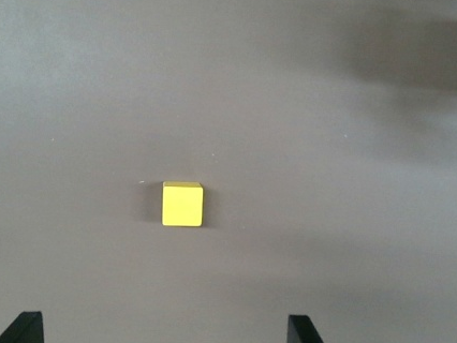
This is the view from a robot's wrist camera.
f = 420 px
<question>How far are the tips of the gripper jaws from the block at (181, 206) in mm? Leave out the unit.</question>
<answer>358</answer>
